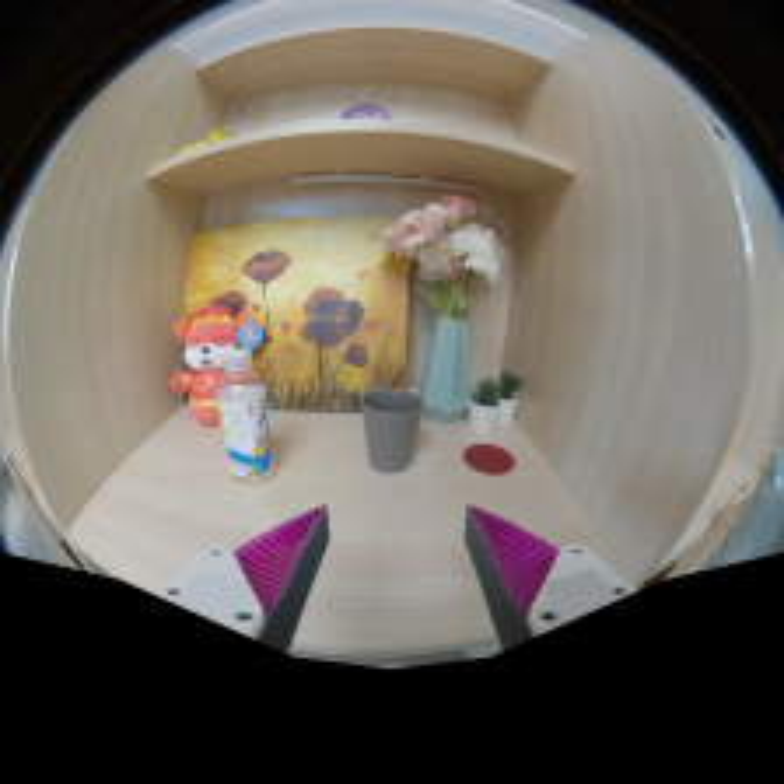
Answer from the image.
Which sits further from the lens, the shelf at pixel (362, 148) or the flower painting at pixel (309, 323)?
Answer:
the flower painting
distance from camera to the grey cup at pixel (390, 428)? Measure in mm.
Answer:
399 mm
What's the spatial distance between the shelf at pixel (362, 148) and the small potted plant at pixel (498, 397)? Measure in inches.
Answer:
20.1 in
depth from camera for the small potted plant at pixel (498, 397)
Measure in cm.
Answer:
55.5 cm
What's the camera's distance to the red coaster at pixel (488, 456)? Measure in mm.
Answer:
488 mm
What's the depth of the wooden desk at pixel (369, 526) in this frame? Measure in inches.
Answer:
13.3 in
